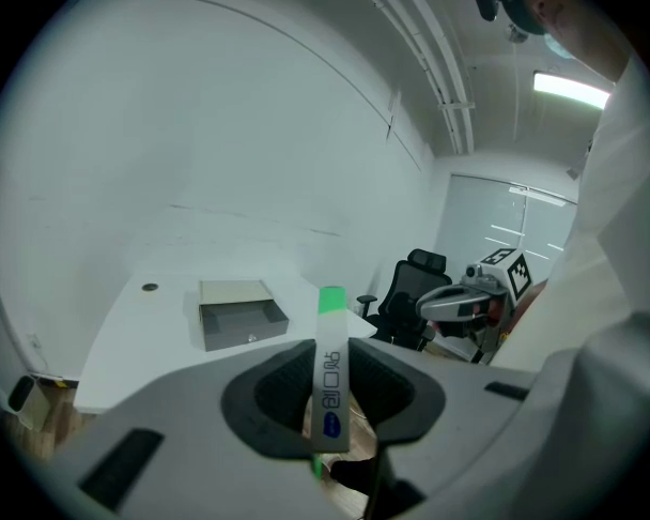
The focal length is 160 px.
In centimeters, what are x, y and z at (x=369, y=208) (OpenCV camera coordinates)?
(34.2, -40.4, 119.3)

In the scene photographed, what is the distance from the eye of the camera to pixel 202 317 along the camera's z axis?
1.106 ft

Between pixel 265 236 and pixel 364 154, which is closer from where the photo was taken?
pixel 265 236

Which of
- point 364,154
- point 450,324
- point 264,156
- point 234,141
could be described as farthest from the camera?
point 364,154

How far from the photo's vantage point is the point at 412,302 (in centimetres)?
120.6

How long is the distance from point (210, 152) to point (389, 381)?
0.802 metres

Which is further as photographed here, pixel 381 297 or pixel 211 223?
pixel 381 297

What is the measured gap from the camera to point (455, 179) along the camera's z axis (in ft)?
5.369

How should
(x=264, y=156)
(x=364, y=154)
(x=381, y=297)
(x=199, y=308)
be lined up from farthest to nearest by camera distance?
(x=381, y=297) > (x=364, y=154) > (x=264, y=156) > (x=199, y=308)

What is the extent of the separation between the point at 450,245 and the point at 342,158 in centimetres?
173.8

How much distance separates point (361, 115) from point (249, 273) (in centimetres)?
123.1

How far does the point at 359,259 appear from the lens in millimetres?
1308

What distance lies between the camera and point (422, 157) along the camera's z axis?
1.557m

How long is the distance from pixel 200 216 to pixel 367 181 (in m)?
1.053

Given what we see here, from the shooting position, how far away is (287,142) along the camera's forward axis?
67.2 centimetres

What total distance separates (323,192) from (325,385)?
36.80 inches

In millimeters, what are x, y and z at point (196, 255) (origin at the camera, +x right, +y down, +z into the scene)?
(-540, -22, 577)

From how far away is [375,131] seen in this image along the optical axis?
0.989 metres

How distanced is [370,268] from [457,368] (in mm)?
1449

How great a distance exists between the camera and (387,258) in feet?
5.295

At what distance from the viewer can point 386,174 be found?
1.211 metres

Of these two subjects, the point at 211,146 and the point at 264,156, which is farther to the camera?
the point at 264,156

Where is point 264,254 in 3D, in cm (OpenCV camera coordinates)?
(-30.5, -3.0, 78.7)
